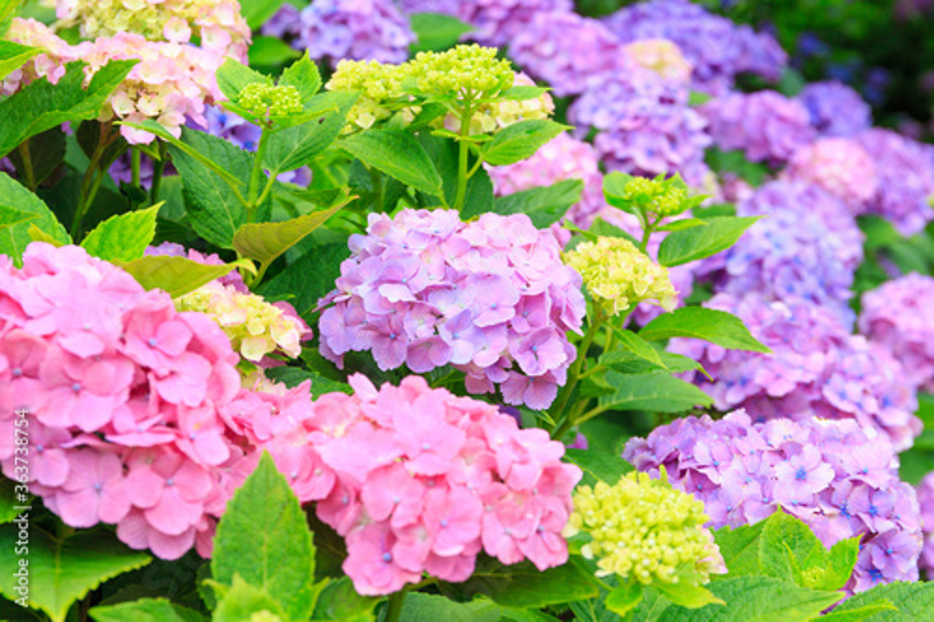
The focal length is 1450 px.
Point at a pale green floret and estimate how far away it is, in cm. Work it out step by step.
Position in the image: (645, 531)
Edges: (574, 505), (721, 559)
Apparent span = √((721 − 574)² + (559 − 505)²) = 157 px
Actual span ≈ 7.7 cm
Depth = focal length × actual span / apparent span = 1450 × 7.7 / 157 = 71.1 cm
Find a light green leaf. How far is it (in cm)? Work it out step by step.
Position in the image: (176, 273)
Edges: (122, 268), (251, 269)
Apparent span = √((251 − 122)² + (269 − 268)²) = 129 px
Actual span ≈ 6.7 cm
Depth = focal length × actual span / apparent span = 1450 × 6.7 / 129 = 75.3 cm
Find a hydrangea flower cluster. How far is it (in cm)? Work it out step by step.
Position in the image: (426, 482)
Edges: (266, 445), (568, 512)
Apparent span = √((568 − 266)² + (512 − 445)²) = 309 px
Actual span ≈ 14.8 cm
Depth = focal length × actual span / apparent span = 1450 × 14.8 / 309 = 69.4 cm
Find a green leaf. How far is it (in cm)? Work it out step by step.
Position in the image: (523, 585)
Edges: (439, 583), (594, 585)
Apparent span = √((594 − 439)² + (585 − 583)²) = 155 px
Actual span ≈ 7.6 cm
Depth = focal length × actual span / apparent span = 1450 × 7.6 / 155 = 71.1 cm
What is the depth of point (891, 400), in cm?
120.8
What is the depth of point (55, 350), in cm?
67.2
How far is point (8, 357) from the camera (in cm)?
67.4
